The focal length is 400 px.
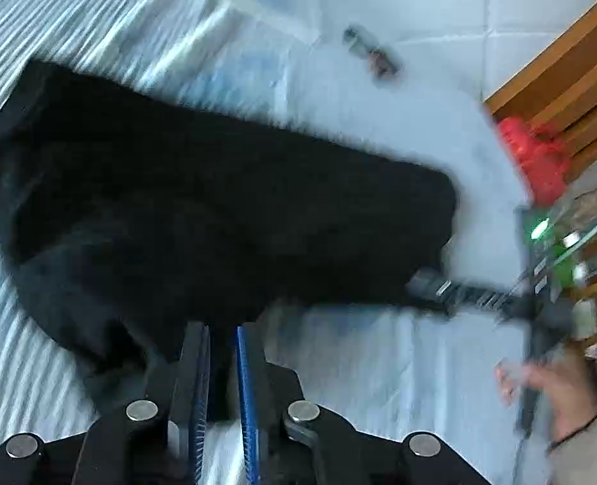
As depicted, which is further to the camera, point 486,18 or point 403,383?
point 486,18

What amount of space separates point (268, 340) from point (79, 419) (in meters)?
0.151

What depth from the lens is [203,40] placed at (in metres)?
0.403

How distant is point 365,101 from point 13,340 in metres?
0.499

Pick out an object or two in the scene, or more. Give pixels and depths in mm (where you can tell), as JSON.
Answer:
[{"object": "red bag", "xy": [533, 161], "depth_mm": 858}, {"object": "black garment", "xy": [201, 217]}]

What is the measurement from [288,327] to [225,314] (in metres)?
0.098

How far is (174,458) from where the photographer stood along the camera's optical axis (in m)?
0.068

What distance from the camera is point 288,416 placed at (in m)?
0.080

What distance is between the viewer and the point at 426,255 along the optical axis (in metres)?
0.411

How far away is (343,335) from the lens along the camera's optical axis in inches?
13.40

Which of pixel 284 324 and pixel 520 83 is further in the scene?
pixel 520 83

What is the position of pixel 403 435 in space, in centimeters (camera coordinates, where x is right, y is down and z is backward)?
(10.5, 17.9, -33.4)

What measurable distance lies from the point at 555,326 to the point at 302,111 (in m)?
0.346

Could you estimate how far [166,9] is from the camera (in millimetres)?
397

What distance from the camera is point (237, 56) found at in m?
0.422

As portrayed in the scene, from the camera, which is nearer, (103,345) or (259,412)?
(259,412)

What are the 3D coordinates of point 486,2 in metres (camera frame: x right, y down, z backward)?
(0.503, -0.577, -0.778)

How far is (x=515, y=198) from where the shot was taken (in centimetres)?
69.7
